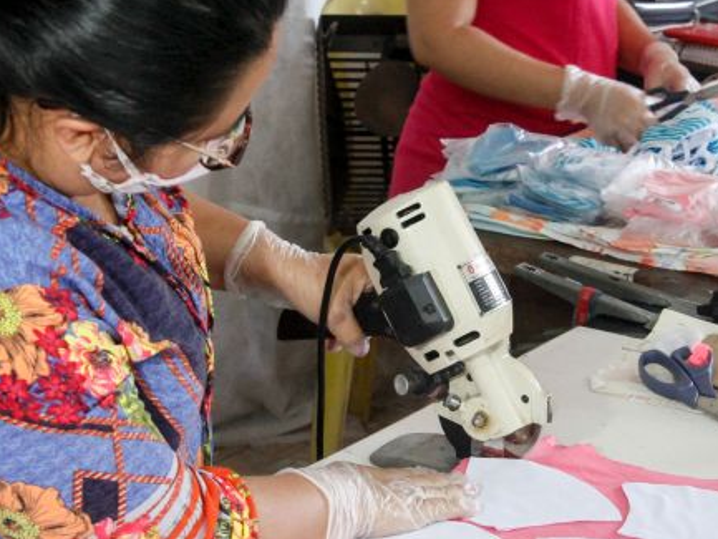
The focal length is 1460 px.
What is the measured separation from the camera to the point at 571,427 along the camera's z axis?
1.67m

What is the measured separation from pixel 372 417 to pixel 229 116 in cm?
253

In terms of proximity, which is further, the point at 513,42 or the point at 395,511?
the point at 513,42

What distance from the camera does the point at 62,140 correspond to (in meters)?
1.25

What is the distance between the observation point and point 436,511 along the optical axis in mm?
1456

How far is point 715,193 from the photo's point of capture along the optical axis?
7.25ft

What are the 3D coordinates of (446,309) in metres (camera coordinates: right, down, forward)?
(0.09, 0.04, 1.47)

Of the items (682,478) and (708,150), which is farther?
(708,150)

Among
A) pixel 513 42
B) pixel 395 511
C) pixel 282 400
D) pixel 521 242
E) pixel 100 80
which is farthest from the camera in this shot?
pixel 282 400

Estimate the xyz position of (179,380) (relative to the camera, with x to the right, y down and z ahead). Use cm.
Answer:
(-16, 10, 133)

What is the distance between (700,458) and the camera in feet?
5.24

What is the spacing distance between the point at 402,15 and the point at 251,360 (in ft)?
3.00

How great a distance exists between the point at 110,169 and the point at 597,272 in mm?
981

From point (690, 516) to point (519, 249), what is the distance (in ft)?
2.64

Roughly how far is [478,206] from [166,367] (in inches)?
42.9

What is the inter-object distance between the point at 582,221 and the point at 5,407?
50.7 inches

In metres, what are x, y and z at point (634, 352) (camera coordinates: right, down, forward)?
(0.35, 0.11, 1.85)

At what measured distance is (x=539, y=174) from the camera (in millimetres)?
2319

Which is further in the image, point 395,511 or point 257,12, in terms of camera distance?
point 395,511

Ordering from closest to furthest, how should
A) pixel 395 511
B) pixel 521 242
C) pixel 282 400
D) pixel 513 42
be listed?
pixel 395 511
pixel 521 242
pixel 513 42
pixel 282 400

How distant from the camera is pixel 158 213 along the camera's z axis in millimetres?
1487

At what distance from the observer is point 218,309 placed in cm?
347

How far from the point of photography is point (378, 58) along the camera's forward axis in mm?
3318
